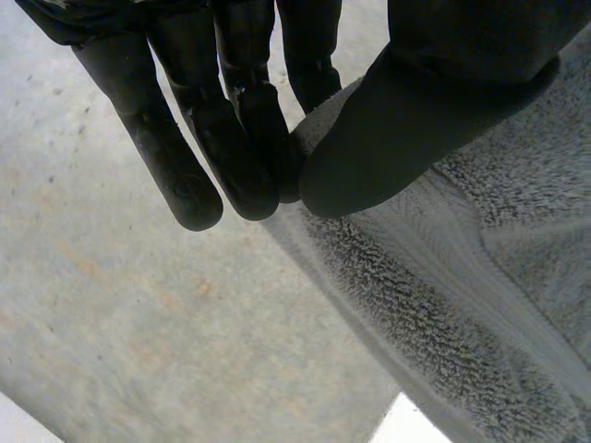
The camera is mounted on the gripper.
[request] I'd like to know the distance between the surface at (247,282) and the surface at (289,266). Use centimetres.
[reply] I'd say 8.4 cm.
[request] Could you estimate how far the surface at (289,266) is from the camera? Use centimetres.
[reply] It's roughly 68.9 cm from the lens.
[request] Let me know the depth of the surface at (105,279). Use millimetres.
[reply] It's about 627 mm away.
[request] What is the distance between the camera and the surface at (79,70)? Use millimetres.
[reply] Depth: 683 mm.
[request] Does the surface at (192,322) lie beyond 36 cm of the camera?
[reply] yes
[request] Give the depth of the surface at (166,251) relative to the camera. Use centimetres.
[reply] I'd estimate 65.3 cm.
